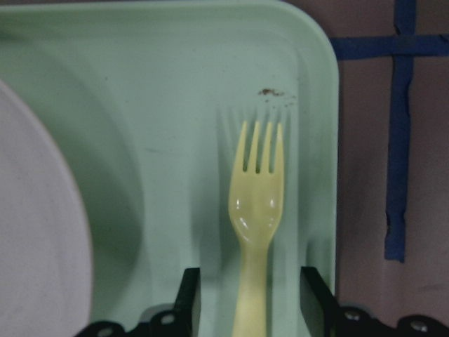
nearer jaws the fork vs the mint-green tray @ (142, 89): the fork
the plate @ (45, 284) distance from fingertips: 102 mm
